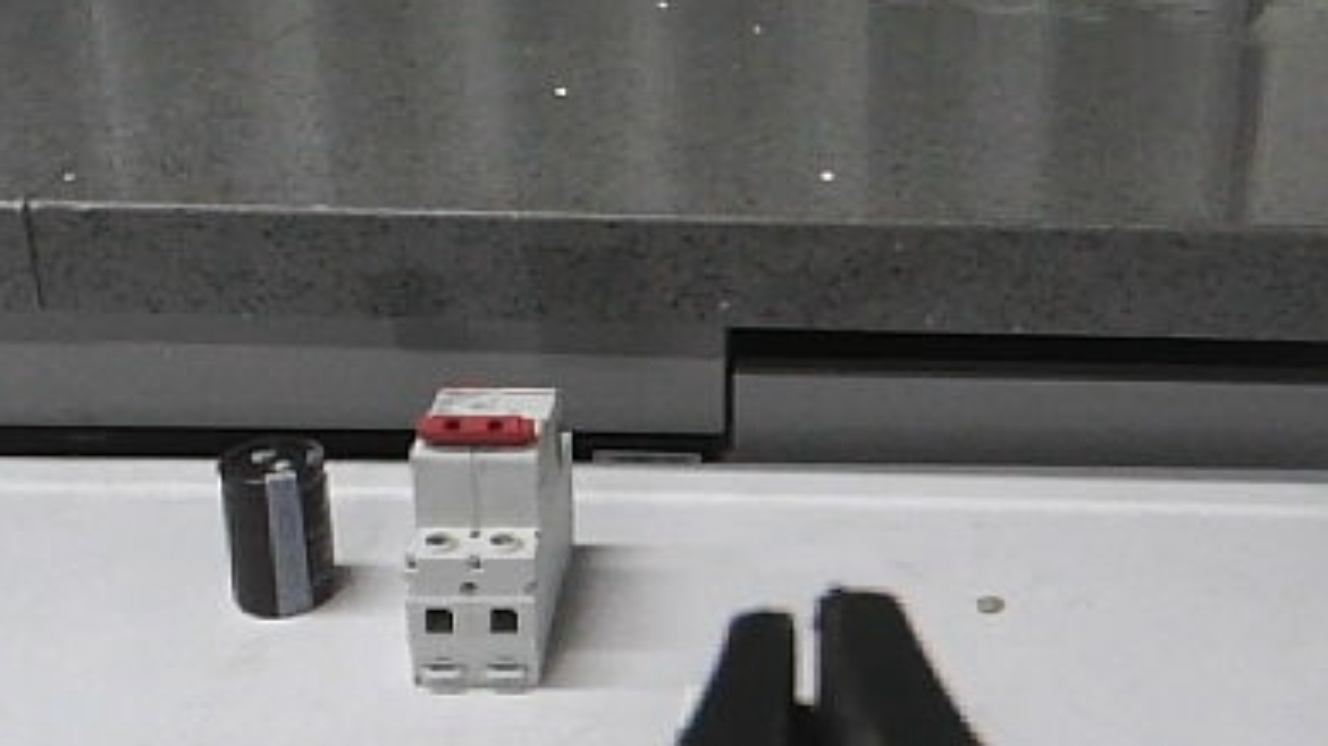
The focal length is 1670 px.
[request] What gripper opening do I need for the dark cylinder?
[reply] 27 millimeters.
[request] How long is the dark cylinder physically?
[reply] 51 millimeters.
